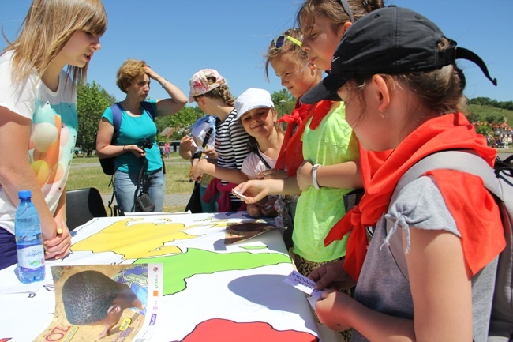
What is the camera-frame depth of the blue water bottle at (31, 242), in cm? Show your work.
Opposite edges: (24, 190), (33, 282)
Physical size parallel to the image plane ~ 33.9 cm
Size in pixels = sqrt((33 - 24)**2 + (282 - 190)**2) = 92 px
Focal length ~ 370 px
Depth = focal length * physical size / size in pixels = 370 * 33.9 / 92 = 136.3 cm
